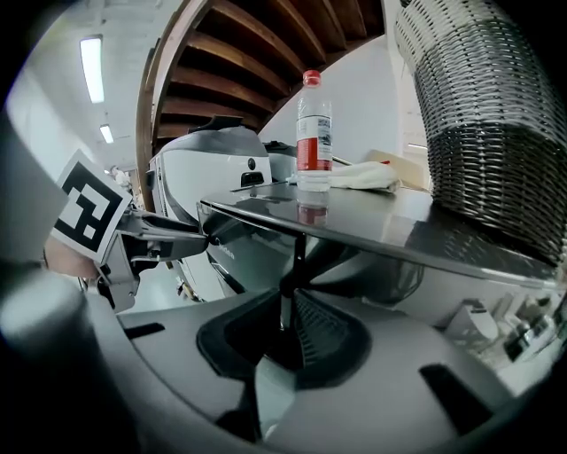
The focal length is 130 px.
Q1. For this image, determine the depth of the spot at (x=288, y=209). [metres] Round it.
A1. 0.13 meters.

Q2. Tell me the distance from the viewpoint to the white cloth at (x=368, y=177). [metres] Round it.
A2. 0.26 meters.

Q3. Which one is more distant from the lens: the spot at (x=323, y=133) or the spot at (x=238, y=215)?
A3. The spot at (x=323, y=133).

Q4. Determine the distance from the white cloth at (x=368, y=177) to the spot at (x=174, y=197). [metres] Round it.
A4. 0.66 meters.

